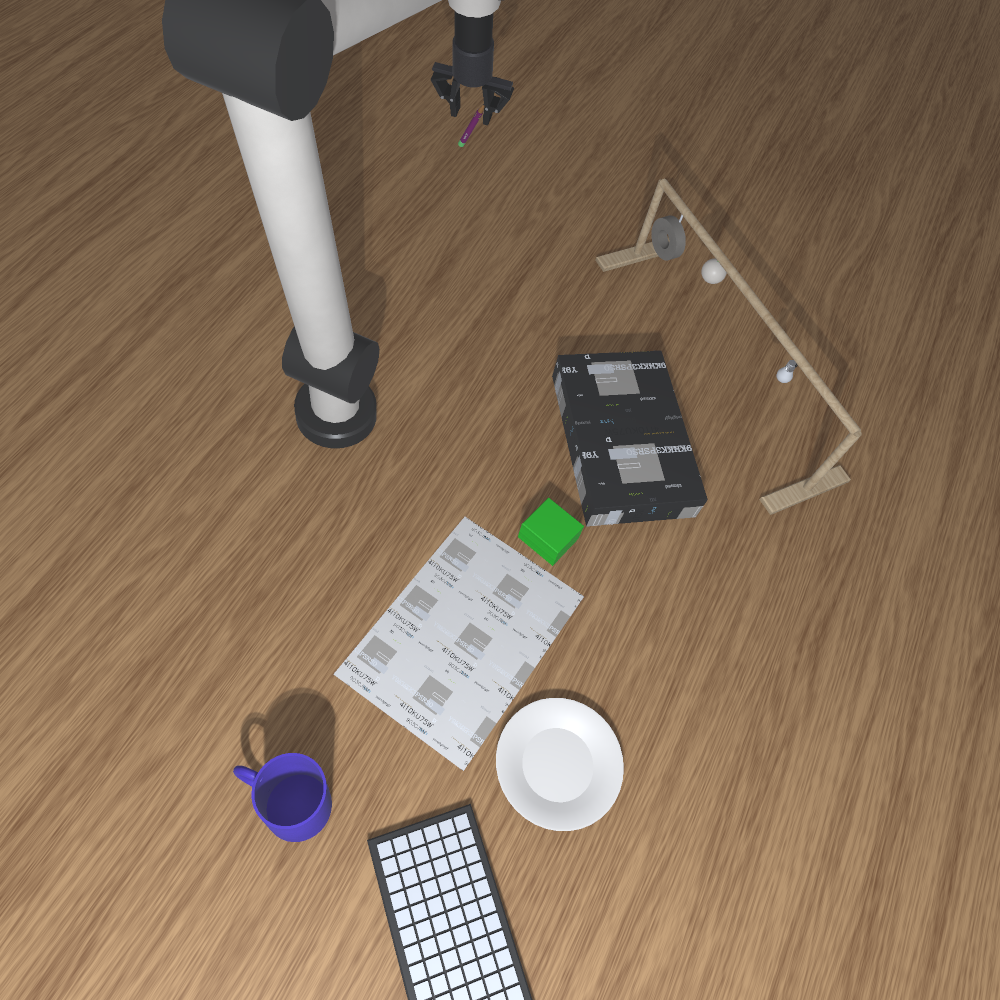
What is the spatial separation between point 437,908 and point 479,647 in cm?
32.3

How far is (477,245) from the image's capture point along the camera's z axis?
1.486 m

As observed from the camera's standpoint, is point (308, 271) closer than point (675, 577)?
Yes

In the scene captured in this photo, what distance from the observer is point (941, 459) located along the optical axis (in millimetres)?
1377

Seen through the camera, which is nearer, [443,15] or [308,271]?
[308,271]

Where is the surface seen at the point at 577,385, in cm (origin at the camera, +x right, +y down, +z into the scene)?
(12.1, -17.9, 128.6)

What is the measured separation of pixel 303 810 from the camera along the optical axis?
98.7 cm

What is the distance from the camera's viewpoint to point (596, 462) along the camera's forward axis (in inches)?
48.02

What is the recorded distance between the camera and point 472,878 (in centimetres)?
96.2

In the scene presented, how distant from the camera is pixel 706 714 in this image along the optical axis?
111.1cm

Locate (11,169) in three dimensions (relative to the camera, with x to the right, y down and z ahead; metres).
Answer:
(-0.855, -0.578, 1.437)

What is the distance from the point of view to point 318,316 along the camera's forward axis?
0.991 meters

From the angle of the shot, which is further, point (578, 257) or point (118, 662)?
point (578, 257)

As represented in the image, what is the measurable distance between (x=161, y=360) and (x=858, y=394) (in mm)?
1159

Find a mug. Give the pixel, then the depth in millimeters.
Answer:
[289,796], 993 millimeters

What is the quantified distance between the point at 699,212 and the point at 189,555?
1139 millimetres

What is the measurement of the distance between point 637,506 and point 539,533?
153 mm

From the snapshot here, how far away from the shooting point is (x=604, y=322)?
1.433 meters
